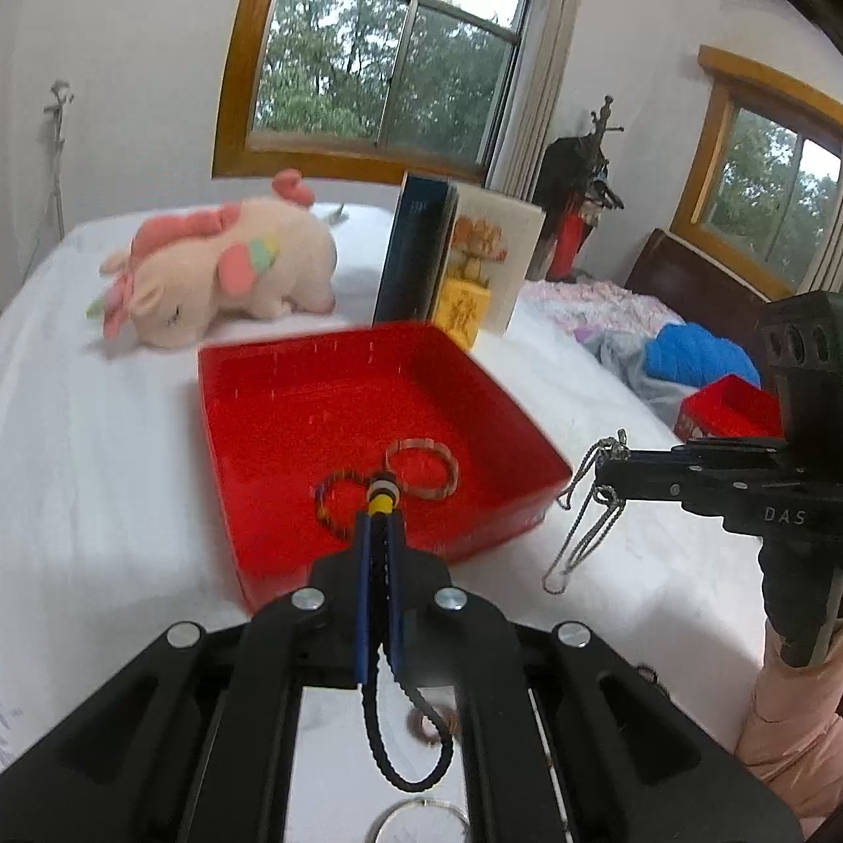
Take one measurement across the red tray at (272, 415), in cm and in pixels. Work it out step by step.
Actual size ≈ 26.6 cm
Edge pixels: (215, 483), (521, 407)
Size in the image = sqrt((521 - 215)^2 + (483 - 407)^2) = 315 px
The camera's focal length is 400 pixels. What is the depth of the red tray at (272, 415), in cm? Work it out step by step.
Depth = focal length * actual size / size in the image = 400 * 26.6 / 315 = 33.8 cm
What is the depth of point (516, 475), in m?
0.339
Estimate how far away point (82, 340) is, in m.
0.408
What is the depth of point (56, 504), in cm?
24.9
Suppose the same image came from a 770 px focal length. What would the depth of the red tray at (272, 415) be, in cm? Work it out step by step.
Depth = focal length * actual size / size in the image = 770 * 26.6 / 315 = 65.0 cm
